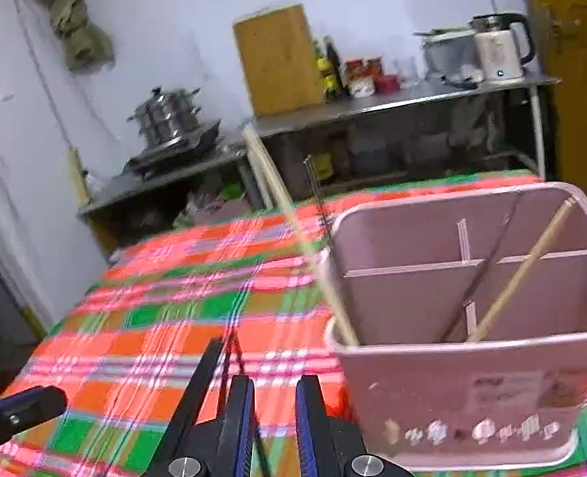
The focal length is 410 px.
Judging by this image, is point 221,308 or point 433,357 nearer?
point 433,357

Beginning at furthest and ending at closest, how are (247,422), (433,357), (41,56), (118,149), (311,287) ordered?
(118,149), (41,56), (311,287), (433,357), (247,422)

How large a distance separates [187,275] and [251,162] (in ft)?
2.823

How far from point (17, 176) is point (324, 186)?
1.204m

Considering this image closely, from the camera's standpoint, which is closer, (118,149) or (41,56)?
(41,56)

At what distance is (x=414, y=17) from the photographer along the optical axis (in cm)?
144.5

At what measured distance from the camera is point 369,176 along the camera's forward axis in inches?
64.41

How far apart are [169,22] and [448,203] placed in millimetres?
1748

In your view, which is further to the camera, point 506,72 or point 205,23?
point 205,23

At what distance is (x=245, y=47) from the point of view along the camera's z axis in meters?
1.572

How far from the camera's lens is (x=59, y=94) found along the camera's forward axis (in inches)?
55.53

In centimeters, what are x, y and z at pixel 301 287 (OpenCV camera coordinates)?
(0.8, 5.3, 43.7)

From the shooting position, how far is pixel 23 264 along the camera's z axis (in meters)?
1.216

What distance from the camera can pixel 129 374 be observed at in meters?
0.389

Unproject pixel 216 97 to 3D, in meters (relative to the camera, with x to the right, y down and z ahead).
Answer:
(-0.328, -0.629, 1.701)

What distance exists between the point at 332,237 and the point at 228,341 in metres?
0.217

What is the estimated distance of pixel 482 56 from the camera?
1138 millimetres

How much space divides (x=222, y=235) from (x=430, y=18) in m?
1.376

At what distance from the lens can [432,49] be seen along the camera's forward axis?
1396 mm

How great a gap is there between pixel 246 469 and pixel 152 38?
190.0 cm

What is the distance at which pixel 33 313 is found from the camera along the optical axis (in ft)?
4.440

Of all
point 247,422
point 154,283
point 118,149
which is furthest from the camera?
point 118,149

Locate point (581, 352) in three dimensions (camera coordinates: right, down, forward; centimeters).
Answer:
(13.2, 4.7, 14.5)
